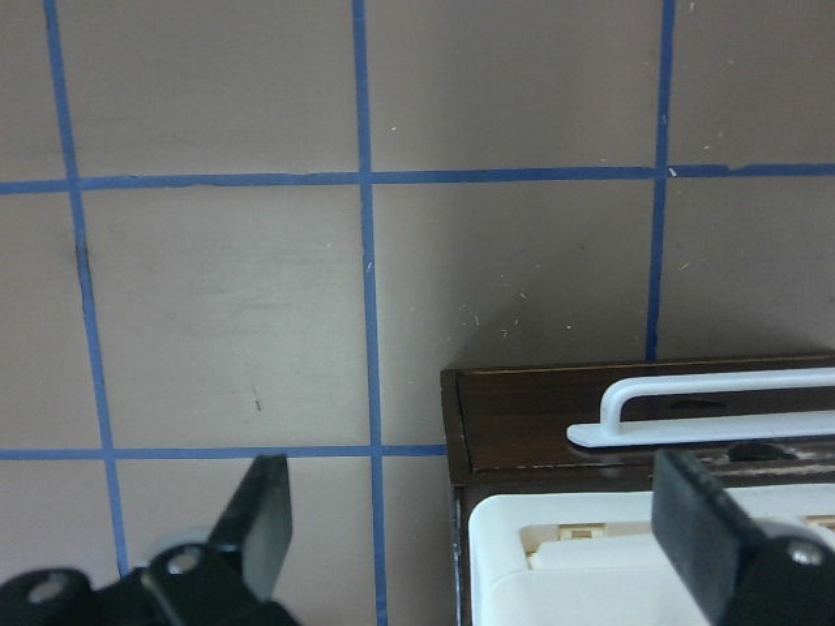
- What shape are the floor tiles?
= The floor tiles are rectangular, close to square.
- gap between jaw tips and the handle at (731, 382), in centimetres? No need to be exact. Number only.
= 27
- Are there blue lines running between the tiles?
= Yes, there are.
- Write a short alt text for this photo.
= A wrist-camera view of two dark gripper fingers above a tiled surface, with a dark brown box and white plastic items at the lower right.
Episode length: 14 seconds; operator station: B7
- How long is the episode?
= The episode is 14 seconds long.
